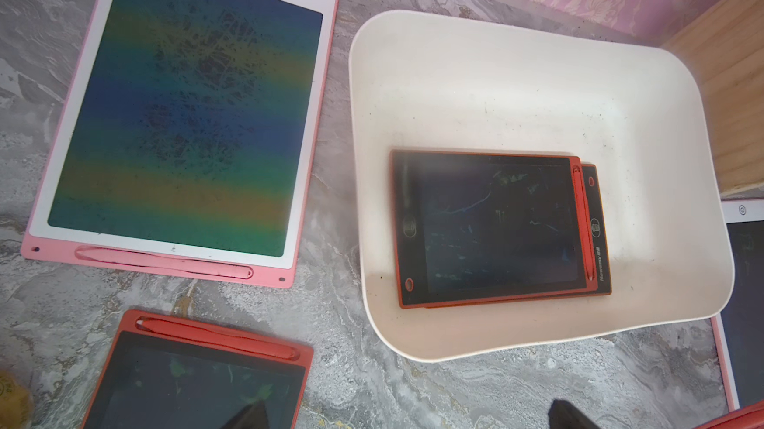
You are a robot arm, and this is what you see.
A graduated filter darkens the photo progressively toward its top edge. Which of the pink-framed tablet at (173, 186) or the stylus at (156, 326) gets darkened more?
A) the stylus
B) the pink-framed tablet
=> B
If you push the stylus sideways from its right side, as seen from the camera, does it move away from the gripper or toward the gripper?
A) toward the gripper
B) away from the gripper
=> B
